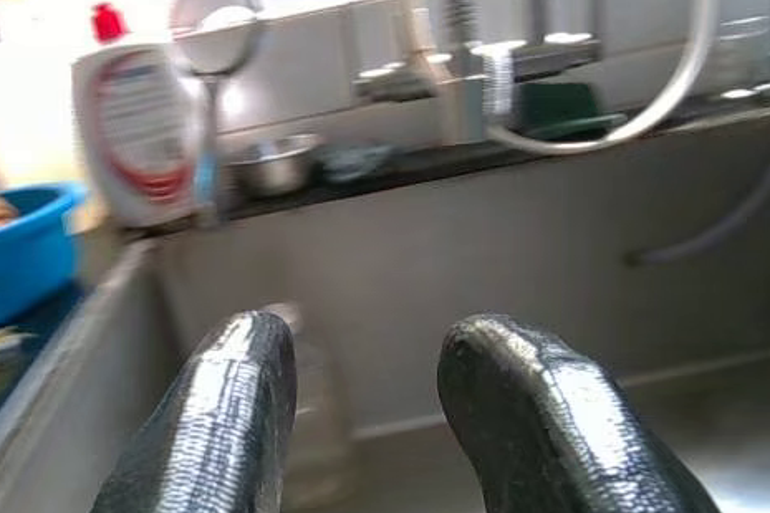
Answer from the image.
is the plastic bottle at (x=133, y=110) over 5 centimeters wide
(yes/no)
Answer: Yes.
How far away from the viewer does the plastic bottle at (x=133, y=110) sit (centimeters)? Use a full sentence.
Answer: The plastic bottle at (x=133, y=110) sits 48.6 centimeters from the camera.
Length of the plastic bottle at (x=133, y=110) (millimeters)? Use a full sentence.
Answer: The estimate for the length of the plastic bottle at (x=133, y=110) is 156 millimeters.
